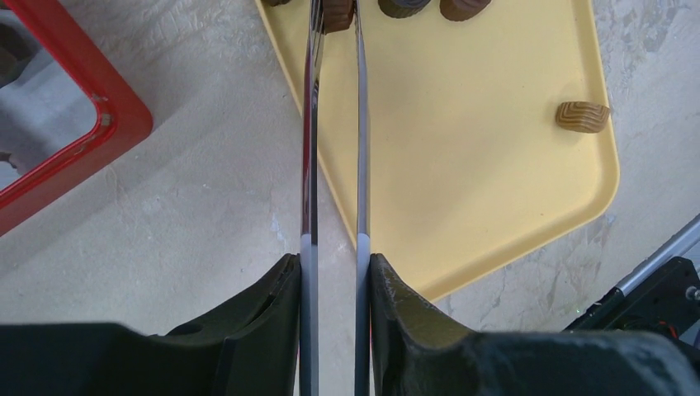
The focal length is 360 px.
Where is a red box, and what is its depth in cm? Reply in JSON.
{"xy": [122, 128], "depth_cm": 16.4}
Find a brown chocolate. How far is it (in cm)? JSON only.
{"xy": [582, 115], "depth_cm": 24.9}
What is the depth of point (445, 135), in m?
0.25
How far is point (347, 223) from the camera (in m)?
0.24
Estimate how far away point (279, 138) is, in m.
0.23
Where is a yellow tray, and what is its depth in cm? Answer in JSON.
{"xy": [492, 181], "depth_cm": 26.8}
